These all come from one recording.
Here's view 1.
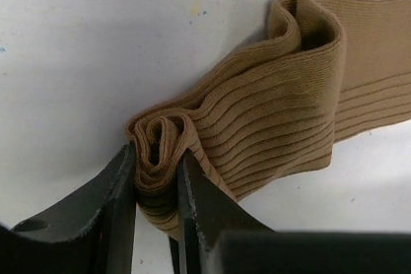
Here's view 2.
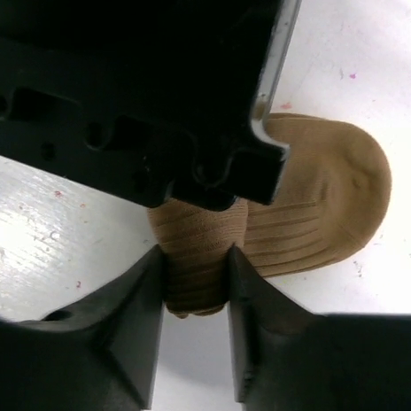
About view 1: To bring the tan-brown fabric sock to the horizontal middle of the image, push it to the left.
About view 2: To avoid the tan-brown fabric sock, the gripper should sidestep left.
